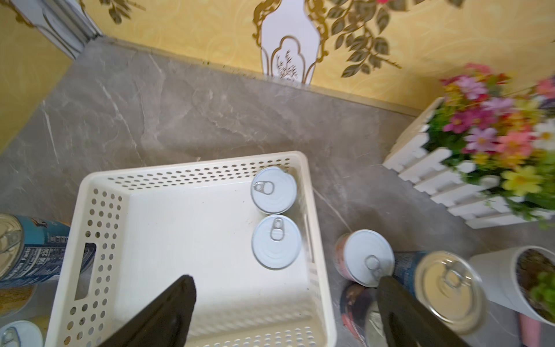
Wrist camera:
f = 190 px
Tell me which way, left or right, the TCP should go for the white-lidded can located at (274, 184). left
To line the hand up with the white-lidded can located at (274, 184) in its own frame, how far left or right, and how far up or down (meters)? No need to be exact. 0.01 m to the left / 0.07 m down
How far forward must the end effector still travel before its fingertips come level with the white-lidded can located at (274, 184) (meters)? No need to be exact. 0.21 m
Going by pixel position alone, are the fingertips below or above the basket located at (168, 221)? below
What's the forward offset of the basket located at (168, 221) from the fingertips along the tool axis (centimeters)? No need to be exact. 21 cm
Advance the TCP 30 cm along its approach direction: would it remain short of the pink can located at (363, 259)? no
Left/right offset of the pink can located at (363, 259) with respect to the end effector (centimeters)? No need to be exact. 12 cm to the right
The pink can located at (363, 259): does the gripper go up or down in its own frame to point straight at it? down
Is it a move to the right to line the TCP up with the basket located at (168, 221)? no
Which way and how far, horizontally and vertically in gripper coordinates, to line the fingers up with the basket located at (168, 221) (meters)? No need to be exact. 0.20 m to the left / 0.13 m down
